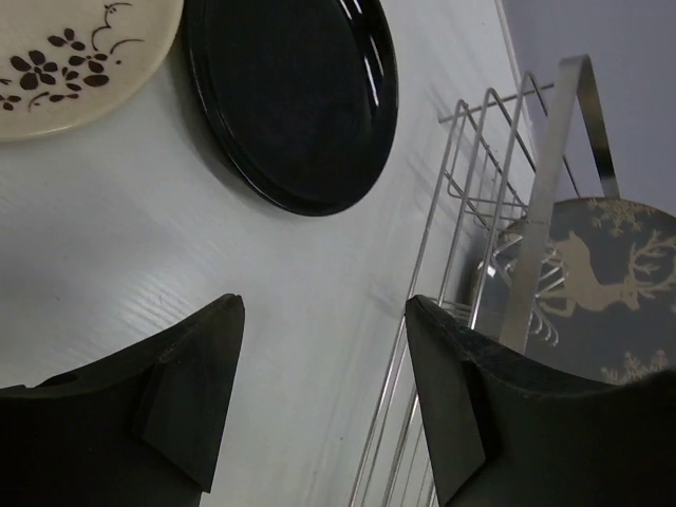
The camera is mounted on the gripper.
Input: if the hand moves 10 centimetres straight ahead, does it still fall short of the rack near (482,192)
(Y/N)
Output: Y
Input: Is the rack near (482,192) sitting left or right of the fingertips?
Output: Right
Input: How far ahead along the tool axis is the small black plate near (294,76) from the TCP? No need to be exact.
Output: About 14 centimetres
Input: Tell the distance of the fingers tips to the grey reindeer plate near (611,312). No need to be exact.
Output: About 32 centimetres
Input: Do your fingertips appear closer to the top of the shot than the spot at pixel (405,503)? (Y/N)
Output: Y
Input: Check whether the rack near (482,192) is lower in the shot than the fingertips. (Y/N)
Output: N
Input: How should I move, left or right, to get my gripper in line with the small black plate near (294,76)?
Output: Left
